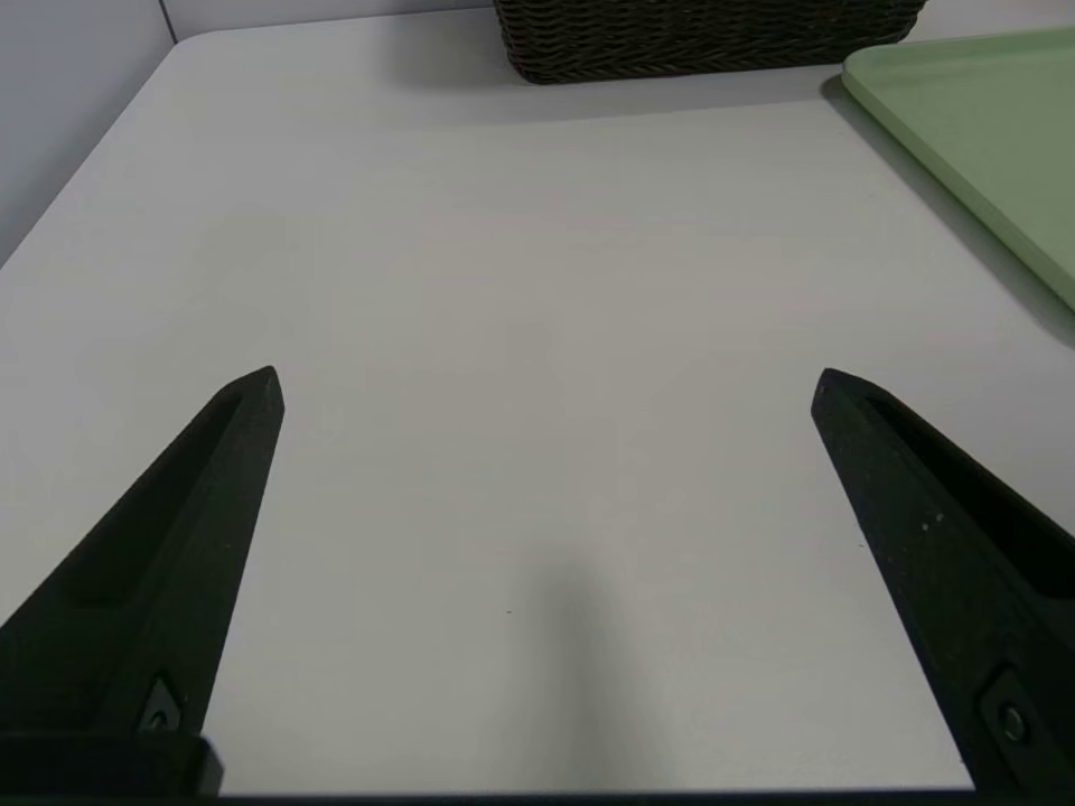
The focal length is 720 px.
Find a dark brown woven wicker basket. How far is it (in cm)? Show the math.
Location: (576, 40)
Edge pixels: (505, 41), (891, 41)
Size in pixels = 891 − 505 = 386 px
Physical size ≈ 22.6 cm
Depth = focal length × physical size ÷ size in pixels = 720 × 22.6 ÷ 386 = 42.2 cm
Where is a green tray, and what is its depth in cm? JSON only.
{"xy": [1054, 119], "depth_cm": 35.7}
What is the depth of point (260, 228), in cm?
34.7
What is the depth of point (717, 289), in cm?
28.6
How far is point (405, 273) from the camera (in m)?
0.31
